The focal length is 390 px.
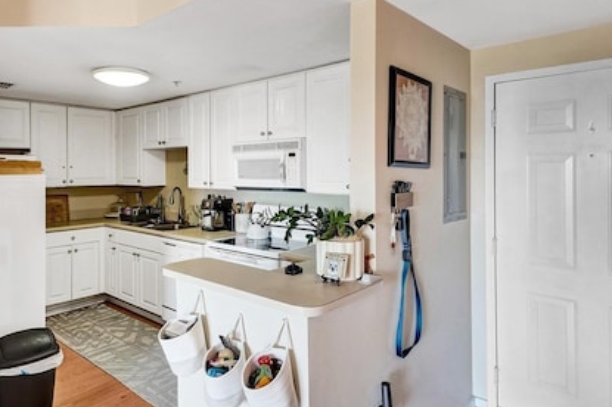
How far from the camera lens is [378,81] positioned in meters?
1.66

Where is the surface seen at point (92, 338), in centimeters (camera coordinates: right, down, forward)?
(-191, 119, 330)

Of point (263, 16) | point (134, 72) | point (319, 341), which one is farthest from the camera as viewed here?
point (134, 72)

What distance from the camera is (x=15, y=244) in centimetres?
208

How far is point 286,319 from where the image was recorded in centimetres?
146

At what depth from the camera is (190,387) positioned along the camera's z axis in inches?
69.2

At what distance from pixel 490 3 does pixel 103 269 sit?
4.12 meters

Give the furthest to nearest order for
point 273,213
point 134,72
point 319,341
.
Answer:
point 273,213 > point 134,72 > point 319,341

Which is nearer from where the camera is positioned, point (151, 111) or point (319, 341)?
point (319, 341)

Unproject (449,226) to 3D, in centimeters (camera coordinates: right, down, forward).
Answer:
(79, 11, 242)

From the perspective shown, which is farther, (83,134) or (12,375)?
(83,134)

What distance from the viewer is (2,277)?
203cm

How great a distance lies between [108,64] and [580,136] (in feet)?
9.55

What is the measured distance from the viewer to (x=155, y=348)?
319cm

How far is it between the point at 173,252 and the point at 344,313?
7.60ft

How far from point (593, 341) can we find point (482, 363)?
598mm

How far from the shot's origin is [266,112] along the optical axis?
310 cm

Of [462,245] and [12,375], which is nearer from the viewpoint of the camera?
[12,375]

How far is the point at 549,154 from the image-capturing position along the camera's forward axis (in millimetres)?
2452

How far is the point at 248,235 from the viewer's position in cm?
328

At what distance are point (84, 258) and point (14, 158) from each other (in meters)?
2.00

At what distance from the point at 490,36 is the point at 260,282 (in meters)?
1.93

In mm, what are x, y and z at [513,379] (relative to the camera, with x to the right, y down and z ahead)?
(1212, 1040, 2700)
